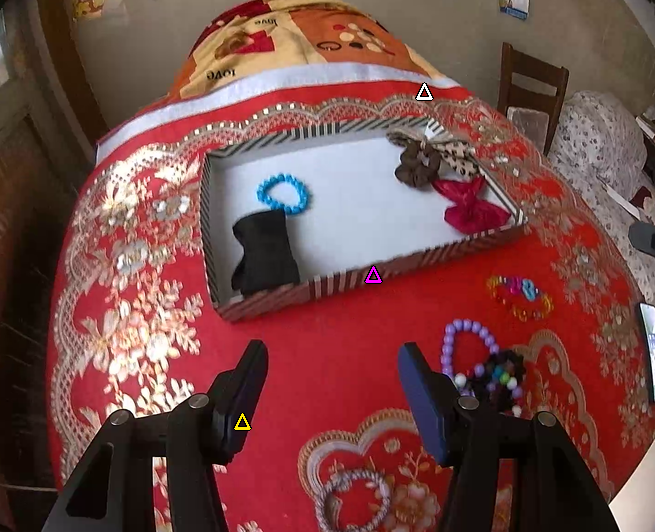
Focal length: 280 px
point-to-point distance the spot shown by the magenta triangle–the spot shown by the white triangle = 0.412 m
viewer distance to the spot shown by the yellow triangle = 0.078 m
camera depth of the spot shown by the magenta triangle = 0.239 m
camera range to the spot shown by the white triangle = 0.433 m
